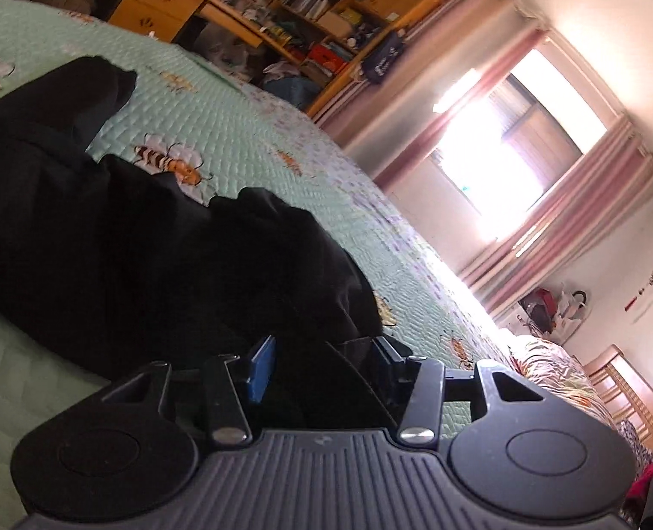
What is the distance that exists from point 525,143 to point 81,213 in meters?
3.29

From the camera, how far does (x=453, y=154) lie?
7.504 ft

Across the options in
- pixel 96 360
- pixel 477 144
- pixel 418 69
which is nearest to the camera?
pixel 96 360

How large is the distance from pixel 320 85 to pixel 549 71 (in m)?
1.93

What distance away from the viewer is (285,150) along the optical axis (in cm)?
74.9

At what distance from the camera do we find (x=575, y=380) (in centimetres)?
94.5

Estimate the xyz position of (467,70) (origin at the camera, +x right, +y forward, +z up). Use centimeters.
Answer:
(105.6, 190.5, 146.2)

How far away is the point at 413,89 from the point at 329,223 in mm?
1971

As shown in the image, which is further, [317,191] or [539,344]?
[539,344]

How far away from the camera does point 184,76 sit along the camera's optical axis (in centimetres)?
57.7

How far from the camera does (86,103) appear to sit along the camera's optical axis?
20.2 cm

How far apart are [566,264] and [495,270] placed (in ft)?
2.02

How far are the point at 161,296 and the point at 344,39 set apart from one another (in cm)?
236.4

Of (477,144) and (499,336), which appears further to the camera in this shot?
(477,144)

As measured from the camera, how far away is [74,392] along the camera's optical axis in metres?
0.11

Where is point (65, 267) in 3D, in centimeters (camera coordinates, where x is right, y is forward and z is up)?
(-13.5, 12.5, -0.1)

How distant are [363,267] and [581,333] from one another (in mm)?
2170

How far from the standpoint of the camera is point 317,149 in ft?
3.67

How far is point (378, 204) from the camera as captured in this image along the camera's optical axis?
1.21 meters

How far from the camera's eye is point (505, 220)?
224.4 centimetres

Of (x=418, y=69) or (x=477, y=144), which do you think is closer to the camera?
(x=418, y=69)

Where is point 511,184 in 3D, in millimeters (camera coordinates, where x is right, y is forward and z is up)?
(1552, 2313, 683)

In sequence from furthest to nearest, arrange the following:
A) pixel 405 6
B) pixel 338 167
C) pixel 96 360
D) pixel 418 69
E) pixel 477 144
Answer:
1. pixel 477 144
2. pixel 418 69
3. pixel 405 6
4. pixel 338 167
5. pixel 96 360
